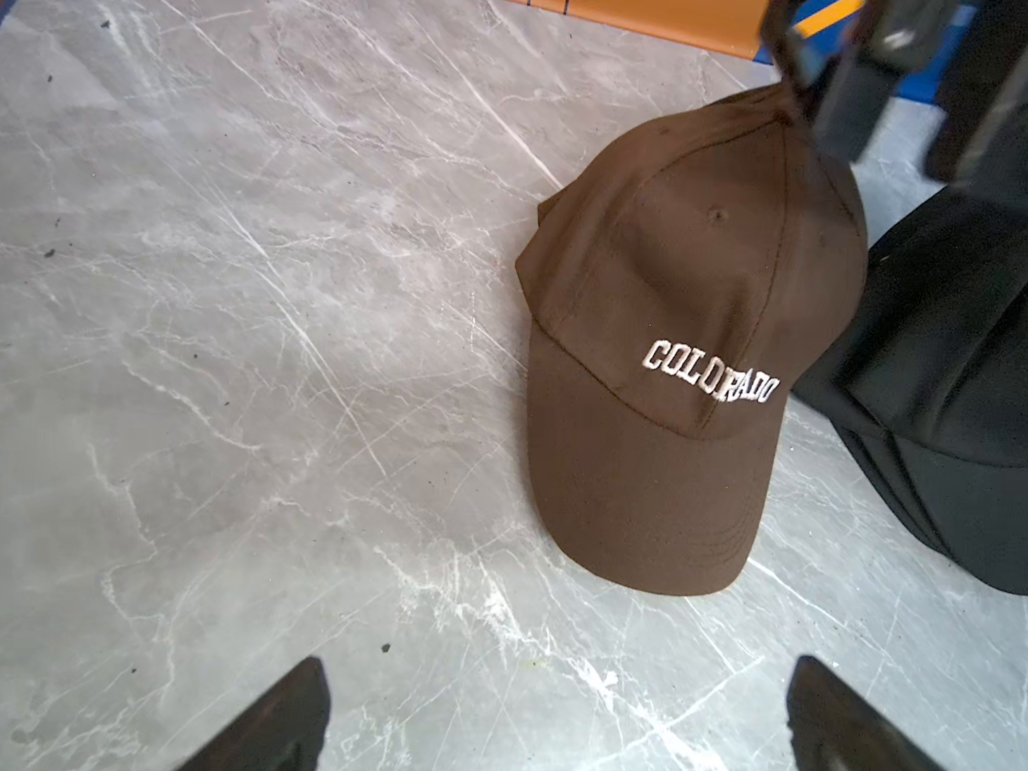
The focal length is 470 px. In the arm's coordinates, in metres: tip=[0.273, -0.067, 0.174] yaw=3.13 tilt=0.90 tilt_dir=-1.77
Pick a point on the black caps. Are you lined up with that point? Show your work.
Black caps: pixel (963, 367)
Where the gripper would land, going straight down: (492, 654)
Gap right in the image ≈ 0.247 m
Gap up in the image ≈ 0.136 m
Image right, in the arm's axes = (cos(yaw), sin(yaw)) = (cos(3.13), sin(3.13)) = (-1.000, 0.012)
Image up, in the arm's axes = (-sin(yaw), cos(yaw)) = (-0.012, -1.000)
Move = gap right × image right + gap up × image up = 0.247 × (-1.000, 0.012) + 0.136 × (-0.012, -1.000) = (-0.249, -0.133) m
Target = tip + move = (0.273, -0.067) + (-0.249, -0.133) = (0.024, -0.200) m
Length of the move = √((-0.249)² + (-0.133)²) = 0.282 m
Lined up (within 0.02 m)? 0.282 ≥ 0.02, so no
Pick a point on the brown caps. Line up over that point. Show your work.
Brown caps: pixel (671, 330)
Where the gripper would land, going straight down: (492, 654)
Gap right in the image ≈ 0.072 m
Gap up in the image ≈ 0.137 m
Image right, in the arm's axes = (cos(yaw), sin(yaw)) = (cos(3.13), sin(3.13)) = (-1.000, 0.012)
Image up, in the arm's axes = (-sin(yaw), cos(yaw)) = (-0.012, -1.000)
Move = gap right × image right + gap up × image up = 0.072 × (-1.000, 0.012) + 0.137 × (-0.012, -1.000) = (-0.074, -0.136) m
Target = tip + move = (0.273, -0.067) + (-0.074, -0.136) = (0.199, -0.203) m
Length of the move = √((-0.074)² + (-0.136)²) = 0.155 m
Already lined up (within 0.02 m)? 0.155 ≥ 0.02, so no
